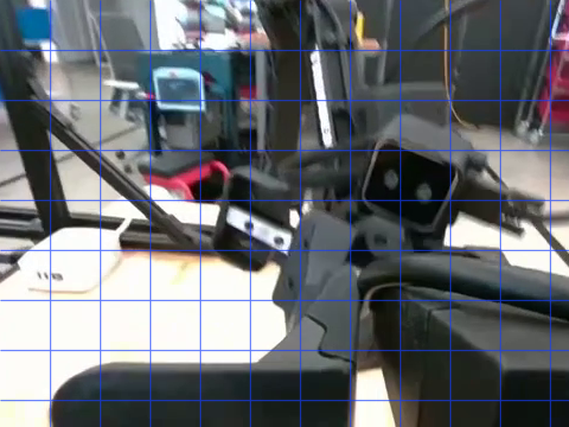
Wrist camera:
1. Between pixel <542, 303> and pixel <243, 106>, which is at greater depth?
Pixel <243, 106>
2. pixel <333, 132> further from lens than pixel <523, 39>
No
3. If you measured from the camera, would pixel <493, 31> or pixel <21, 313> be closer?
Pixel <21, 313>
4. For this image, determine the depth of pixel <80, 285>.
Approximately 55.4 centimeters
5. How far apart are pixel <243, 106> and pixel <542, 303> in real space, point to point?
Approximately 268.7 centimeters
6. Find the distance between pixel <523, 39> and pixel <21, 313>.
Approximately 481.7 centimeters
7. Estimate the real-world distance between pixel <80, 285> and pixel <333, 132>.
Approximately 43.1 centimeters
